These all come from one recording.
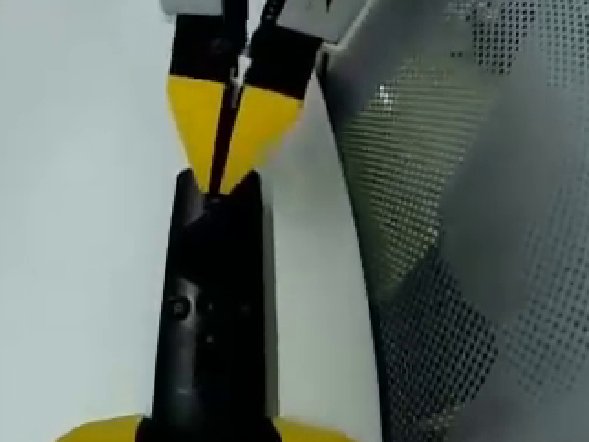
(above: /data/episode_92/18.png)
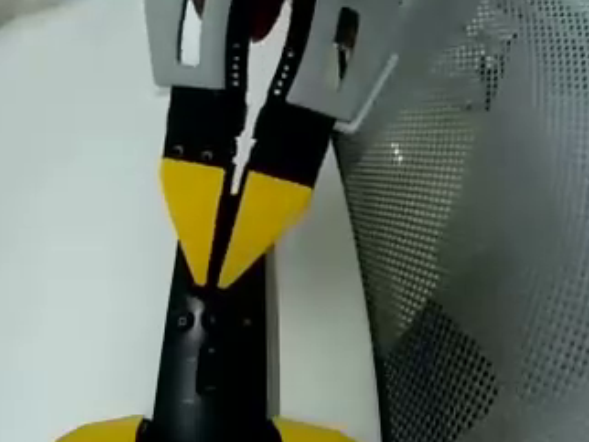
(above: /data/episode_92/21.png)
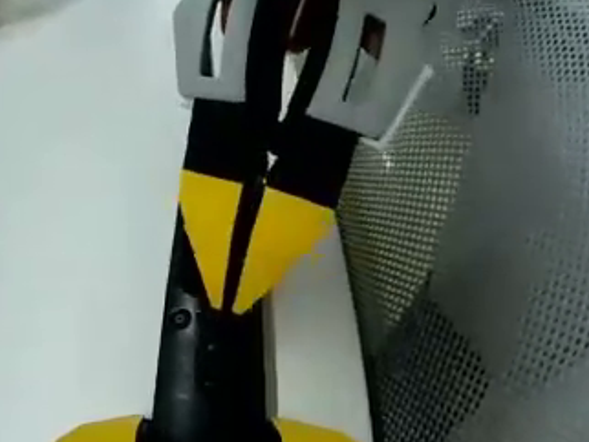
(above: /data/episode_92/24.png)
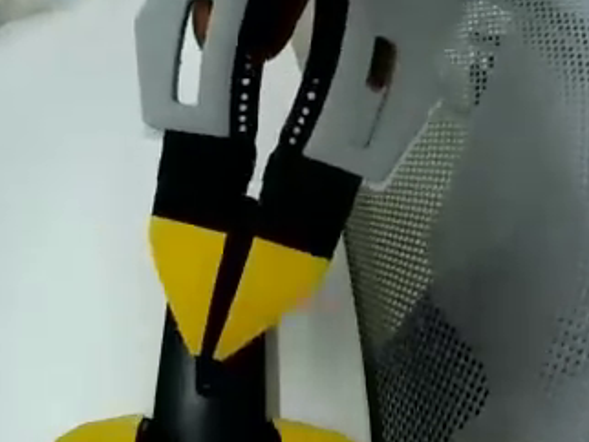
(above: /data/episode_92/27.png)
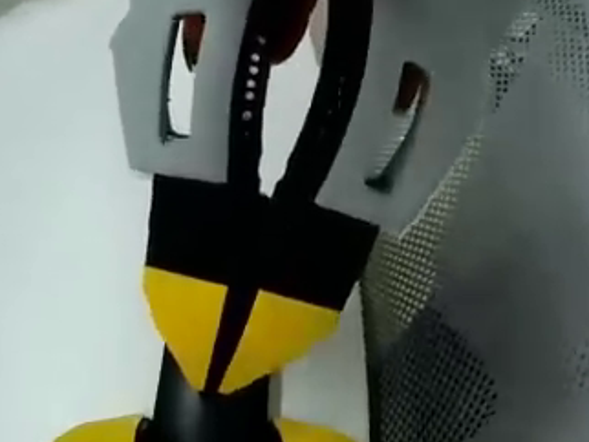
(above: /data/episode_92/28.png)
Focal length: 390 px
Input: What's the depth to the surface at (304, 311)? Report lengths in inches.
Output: 3.7 inches
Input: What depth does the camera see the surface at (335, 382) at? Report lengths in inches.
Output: 5.5 inches
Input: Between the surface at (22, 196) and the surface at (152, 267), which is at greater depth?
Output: The surface at (22, 196)
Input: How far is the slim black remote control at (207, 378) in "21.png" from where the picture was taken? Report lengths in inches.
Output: 4.8 inches
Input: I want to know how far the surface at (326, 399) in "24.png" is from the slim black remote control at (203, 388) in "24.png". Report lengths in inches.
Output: 1.9 inches
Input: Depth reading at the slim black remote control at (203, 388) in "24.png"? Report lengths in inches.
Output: 4.4 inches
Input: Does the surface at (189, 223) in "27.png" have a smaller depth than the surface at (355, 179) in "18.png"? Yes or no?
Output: Yes
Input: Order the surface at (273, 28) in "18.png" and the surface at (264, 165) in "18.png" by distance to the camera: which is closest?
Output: The surface at (273, 28) in "18.png"
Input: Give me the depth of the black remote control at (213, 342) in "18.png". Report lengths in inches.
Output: 5.0 inches
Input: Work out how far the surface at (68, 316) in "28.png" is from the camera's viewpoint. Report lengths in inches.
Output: 5.4 inches
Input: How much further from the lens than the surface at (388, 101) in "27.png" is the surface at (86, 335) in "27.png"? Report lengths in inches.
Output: 1.9 inches
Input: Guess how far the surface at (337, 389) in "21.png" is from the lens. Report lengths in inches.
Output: 5.4 inches
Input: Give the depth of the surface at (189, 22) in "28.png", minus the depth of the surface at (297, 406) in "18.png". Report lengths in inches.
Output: -2.6 inches
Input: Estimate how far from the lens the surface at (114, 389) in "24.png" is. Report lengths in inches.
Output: 4.9 inches
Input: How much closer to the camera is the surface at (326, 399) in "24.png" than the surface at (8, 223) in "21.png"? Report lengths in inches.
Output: 1.2 inches
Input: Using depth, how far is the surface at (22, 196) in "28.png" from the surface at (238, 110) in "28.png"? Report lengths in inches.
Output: 6.7 inches
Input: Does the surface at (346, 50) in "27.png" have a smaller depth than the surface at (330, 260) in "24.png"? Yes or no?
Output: Yes
